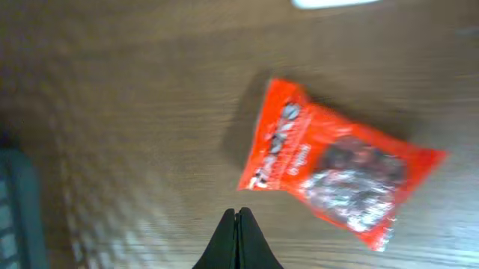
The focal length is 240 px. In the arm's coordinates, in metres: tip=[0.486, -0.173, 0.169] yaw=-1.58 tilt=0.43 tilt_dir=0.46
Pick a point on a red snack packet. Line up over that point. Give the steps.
Red snack packet: at (352, 171)
Spot straight below the gripper: (270, 157)
Offset right in the picture: about 0.074 m
Offset up in the picture: about -0.007 m
Picture right, in the arm's axes = (cos(yaw), sin(yaw)) = (cos(-1.58), sin(-1.58)) = (-0.009, -1.000)
Picture up, in the arm's axes = (-sin(yaw), cos(yaw)) = (1.000, -0.009)
Move = offset right * picture right + offset up * picture up = 0.074 * (-0.009, -1.000) + (-0.007) * (1.000, -0.009) = (-0.008, -0.074) m
Goal = tip + move = (0.486, -0.173) + (-0.008, -0.074) = (0.478, -0.247) m
Length of the move = sqrt((-0.008)^2 + (-0.074)^2) = 0.074 m
Lined up before the move (within 0.02 m)? 0.074 >= 0.02, so no
